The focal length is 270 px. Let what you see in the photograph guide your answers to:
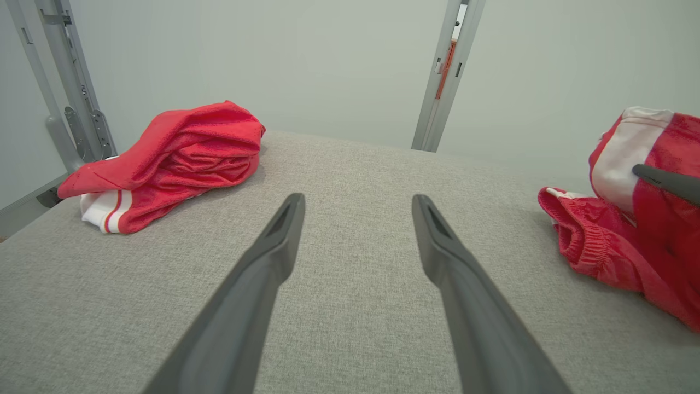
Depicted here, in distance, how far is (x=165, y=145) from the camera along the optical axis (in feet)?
0.823

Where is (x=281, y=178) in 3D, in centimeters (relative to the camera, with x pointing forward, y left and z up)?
(33.4, 8.4, 1.1)

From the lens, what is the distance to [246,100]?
0.764m

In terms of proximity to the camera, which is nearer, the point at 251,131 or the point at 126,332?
the point at 126,332

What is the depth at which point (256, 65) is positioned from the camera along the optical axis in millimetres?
714

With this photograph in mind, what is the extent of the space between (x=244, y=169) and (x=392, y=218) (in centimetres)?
17.5

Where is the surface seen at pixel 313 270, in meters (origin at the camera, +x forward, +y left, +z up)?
(0.227, 0.030, -0.071)

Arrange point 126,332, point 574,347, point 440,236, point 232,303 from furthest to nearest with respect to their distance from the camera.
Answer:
point 574,347 > point 126,332 > point 440,236 > point 232,303

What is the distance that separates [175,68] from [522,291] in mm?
906

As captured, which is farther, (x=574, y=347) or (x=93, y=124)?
(x=93, y=124)

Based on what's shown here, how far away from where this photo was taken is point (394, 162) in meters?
0.413

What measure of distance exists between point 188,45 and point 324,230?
2.363ft

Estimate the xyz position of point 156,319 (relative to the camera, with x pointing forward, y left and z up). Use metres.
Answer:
(0.183, 0.135, -0.093)

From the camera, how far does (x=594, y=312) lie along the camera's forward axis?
22.3 cm

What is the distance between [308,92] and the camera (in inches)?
29.25

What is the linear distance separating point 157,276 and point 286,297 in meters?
0.105

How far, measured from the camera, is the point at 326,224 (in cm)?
27.3

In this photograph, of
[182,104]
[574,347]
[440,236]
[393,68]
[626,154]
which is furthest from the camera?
[182,104]

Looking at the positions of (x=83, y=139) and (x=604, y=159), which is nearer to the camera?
(x=604, y=159)

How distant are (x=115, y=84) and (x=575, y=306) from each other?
1.104 m

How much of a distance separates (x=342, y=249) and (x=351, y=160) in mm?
185

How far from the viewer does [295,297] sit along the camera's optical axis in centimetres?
20.6

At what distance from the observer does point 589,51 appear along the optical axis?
629 mm
